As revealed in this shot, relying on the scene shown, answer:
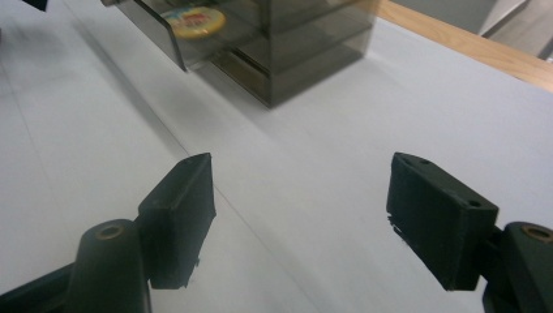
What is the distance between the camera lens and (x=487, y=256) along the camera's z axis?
0.068 meters

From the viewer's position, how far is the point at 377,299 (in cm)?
15.7

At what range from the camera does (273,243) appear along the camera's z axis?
177mm

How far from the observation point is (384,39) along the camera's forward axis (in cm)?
32.4

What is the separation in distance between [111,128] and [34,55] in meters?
0.167

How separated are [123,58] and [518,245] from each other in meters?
0.352

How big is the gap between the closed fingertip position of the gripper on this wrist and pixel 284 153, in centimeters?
10.9

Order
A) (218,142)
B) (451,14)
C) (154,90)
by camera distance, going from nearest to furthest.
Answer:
(218,142) → (154,90) → (451,14)

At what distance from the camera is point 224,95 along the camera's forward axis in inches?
10.40

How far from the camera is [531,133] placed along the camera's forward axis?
0.233m

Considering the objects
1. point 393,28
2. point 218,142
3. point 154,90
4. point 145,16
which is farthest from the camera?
point 393,28

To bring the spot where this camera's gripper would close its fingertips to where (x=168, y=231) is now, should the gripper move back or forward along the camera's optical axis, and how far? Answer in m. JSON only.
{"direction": "back", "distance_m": 0.043}

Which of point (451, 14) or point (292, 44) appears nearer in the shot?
point (292, 44)

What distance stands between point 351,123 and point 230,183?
114mm

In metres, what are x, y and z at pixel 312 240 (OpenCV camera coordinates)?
(0.023, 0.053, 0.178)

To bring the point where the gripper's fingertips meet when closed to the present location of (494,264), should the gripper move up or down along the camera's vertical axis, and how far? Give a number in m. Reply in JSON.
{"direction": "down", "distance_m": 0.019}

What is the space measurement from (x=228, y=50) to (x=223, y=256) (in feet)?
0.433

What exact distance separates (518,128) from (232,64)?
0.832 feet

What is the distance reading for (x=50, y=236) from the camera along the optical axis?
180 mm

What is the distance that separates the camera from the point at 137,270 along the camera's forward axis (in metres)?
0.054

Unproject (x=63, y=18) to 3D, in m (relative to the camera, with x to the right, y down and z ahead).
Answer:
(-0.271, -0.175, 0.358)

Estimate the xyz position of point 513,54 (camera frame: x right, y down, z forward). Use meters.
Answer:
(0.287, -0.124, 0.341)

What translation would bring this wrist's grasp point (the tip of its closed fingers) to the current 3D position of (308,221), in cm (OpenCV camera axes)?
(1.2, 3.6, 7.4)

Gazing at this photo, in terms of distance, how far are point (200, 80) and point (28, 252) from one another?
0.188 metres

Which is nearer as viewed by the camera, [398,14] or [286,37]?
[286,37]

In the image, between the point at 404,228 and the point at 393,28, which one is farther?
the point at 393,28

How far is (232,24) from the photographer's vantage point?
0.181 metres
